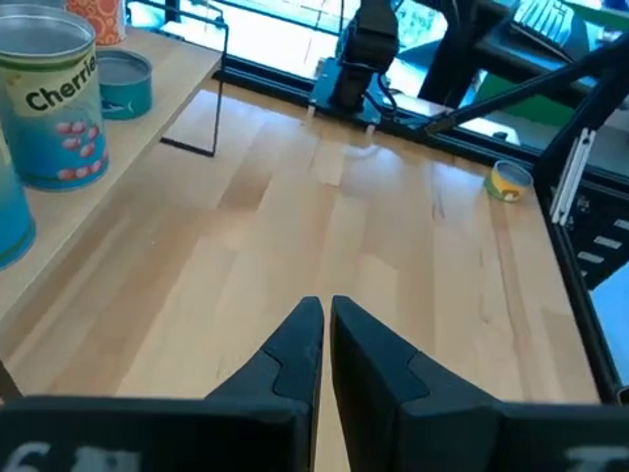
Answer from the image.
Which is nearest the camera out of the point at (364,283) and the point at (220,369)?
The point at (220,369).

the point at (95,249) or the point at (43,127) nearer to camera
The point at (43,127).

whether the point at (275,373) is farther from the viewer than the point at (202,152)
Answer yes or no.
No.

